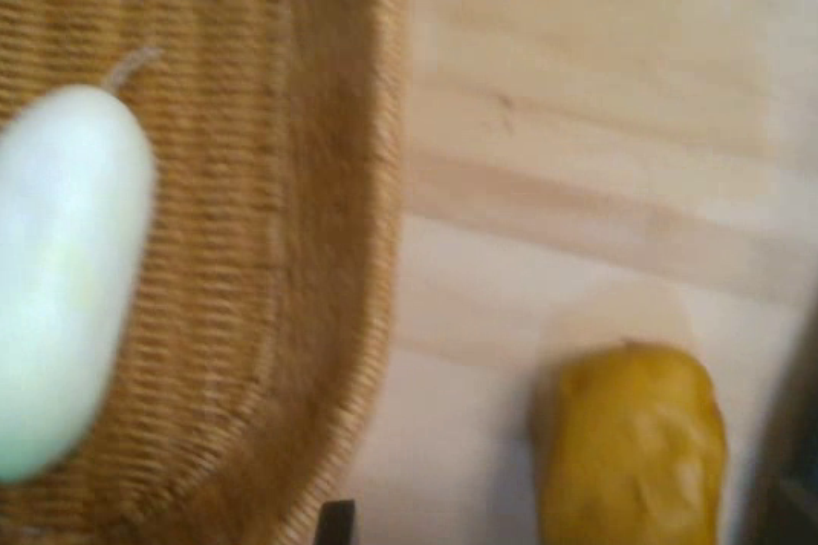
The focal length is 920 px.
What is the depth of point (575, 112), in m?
0.330
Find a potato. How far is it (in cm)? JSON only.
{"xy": [630, 479], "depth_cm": 27.4}
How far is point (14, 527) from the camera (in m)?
0.326
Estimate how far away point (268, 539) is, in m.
0.255
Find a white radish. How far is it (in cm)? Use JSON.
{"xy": [35, 283], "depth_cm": 27.4}
